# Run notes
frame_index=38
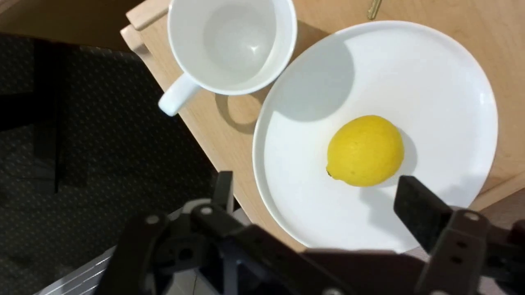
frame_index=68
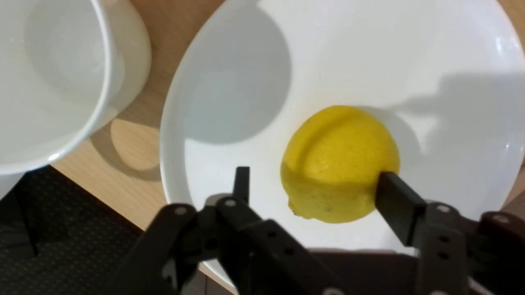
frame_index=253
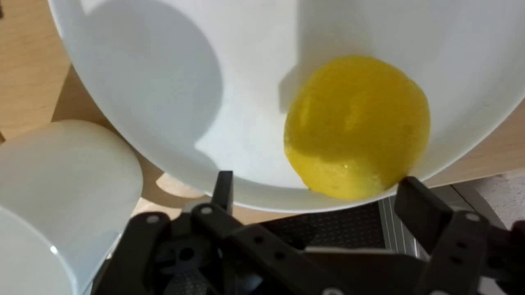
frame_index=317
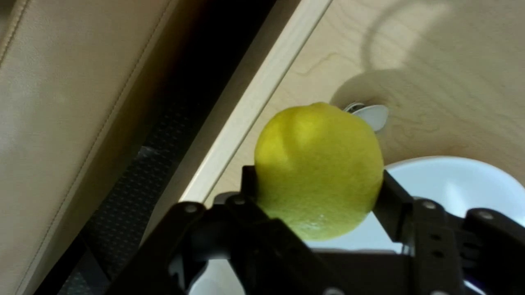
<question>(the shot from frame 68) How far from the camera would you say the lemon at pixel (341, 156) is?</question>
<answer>17.2 cm</answer>
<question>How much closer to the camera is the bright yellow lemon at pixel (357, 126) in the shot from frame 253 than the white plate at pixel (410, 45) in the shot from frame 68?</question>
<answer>6.1 cm</answer>
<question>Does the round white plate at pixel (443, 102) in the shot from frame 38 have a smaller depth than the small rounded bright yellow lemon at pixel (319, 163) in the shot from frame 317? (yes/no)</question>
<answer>no</answer>
